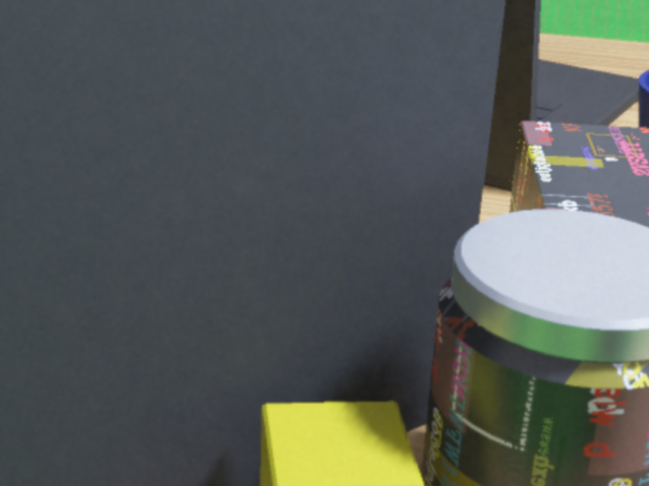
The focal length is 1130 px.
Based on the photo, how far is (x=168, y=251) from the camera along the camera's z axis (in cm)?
34.8

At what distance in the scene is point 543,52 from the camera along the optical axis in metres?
0.922

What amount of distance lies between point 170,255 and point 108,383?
46mm

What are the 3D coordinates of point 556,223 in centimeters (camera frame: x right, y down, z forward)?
(7.9, -0.7, 39.3)

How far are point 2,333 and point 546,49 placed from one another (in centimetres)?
69.0

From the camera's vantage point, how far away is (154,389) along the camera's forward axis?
366mm

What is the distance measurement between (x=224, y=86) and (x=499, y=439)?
0.139 metres

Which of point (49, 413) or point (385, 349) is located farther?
point (385, 349)

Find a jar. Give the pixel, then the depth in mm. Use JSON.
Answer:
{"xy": [564, 392], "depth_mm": 342}

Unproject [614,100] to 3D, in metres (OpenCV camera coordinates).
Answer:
(0.196, -0.097, 0.786)

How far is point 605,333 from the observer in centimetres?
33.6

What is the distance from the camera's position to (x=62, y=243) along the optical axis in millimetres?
323

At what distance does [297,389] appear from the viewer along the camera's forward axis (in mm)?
407

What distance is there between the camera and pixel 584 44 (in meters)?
0.944

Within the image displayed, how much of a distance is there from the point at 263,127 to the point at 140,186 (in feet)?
0.146

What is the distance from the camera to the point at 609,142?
1.785 ft
